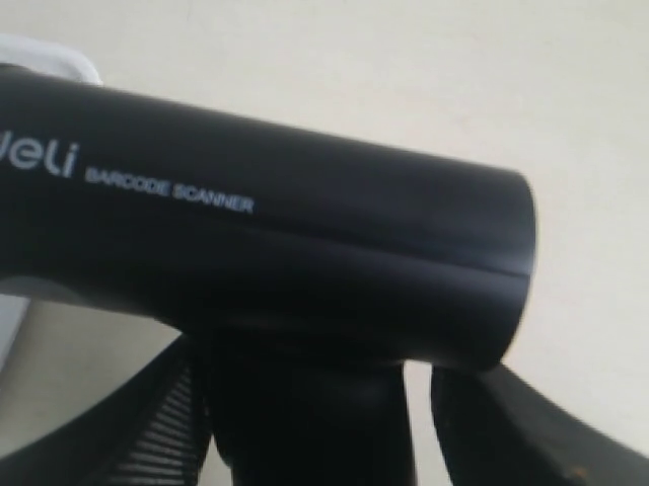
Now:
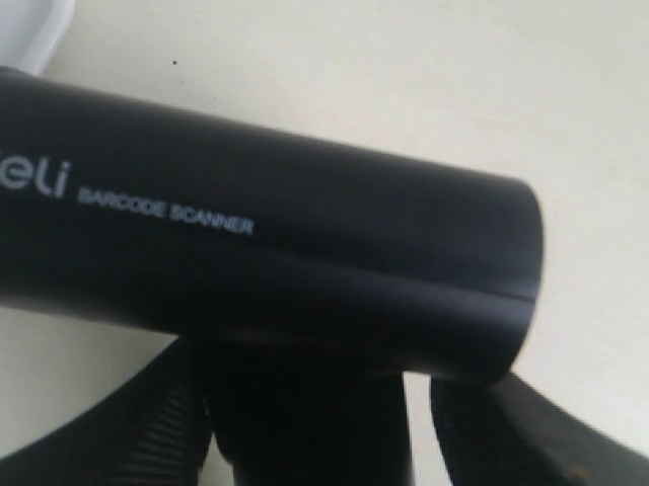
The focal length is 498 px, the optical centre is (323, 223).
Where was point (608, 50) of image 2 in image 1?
[559, 37]
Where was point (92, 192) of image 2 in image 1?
moved
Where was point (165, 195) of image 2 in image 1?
moved
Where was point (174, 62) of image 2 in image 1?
hidden
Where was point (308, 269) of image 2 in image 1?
moved
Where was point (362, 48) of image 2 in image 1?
[348, 82]
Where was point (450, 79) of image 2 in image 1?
[429, 89]
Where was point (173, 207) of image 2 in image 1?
moved
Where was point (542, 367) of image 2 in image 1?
[580, 316]
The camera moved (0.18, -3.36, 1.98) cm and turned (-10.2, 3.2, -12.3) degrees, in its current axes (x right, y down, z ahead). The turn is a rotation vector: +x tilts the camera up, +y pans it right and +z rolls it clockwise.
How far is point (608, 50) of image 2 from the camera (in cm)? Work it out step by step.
Match in image 1: (559, 37)
Lens distortion: small
Corrected for the turn = (559, 37) rotated by (10.2, -3.2, 12.3) degrees = (588, -8)
Disparity in y = -8 − 50 = -58 px
Pixels from centre = -8 − 223 = -231 px
Depth = (focal length × move down − pixels from centre × move ahead) ÷ disparity = (498 × (-3.36) − (-231) × 1.98) ÷ (-58) = (-1673.28 − (-457.38)) ÷ (-58) = -1215.9 ÷ (-58) = 21.0 cm
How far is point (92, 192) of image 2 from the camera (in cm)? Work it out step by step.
Match in image 1: it moved, so can't triangulate
Estimated depth ≈ 7.3 cm
